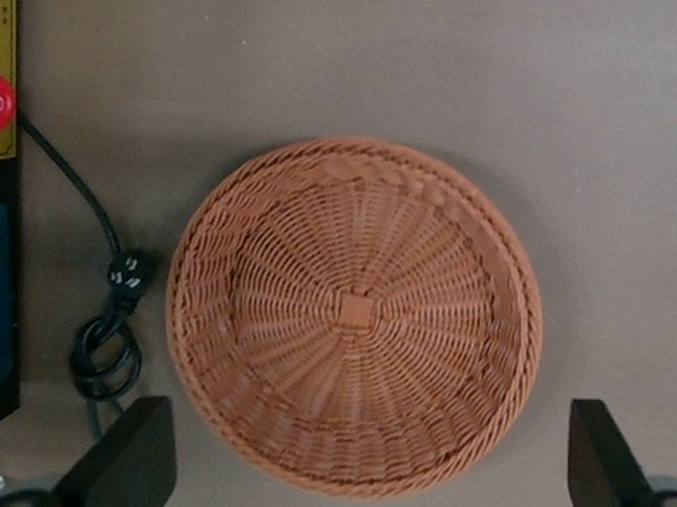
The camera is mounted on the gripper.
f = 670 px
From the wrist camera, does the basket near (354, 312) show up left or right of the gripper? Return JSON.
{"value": "left"}

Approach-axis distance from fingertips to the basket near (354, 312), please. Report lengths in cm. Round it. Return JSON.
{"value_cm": 38}

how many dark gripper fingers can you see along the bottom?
two

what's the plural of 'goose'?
geese

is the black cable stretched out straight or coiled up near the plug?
coiled up

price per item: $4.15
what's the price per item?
it's $4.15 per item.

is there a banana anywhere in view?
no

